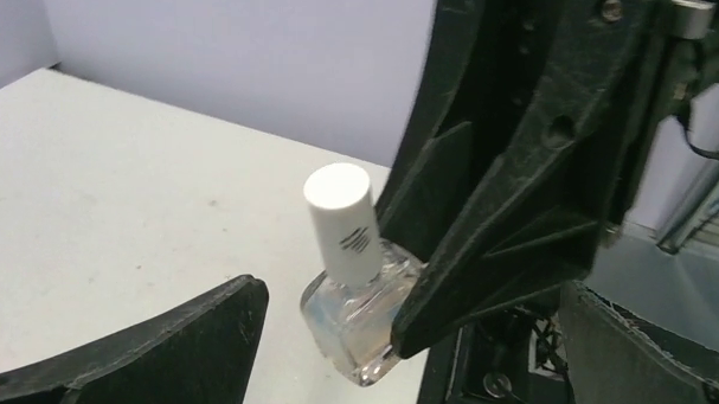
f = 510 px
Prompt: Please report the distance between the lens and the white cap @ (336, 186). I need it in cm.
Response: The camera is 12.0 cm from the white cap @ (336, 186).

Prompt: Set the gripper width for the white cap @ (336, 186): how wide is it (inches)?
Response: I'd say 0.6 in.

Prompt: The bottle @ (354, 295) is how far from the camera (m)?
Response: 0.138 m from the camera.

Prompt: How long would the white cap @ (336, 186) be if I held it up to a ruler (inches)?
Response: Best guess, 1.3 in.

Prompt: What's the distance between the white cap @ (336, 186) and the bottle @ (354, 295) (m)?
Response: roughly 0.033 m

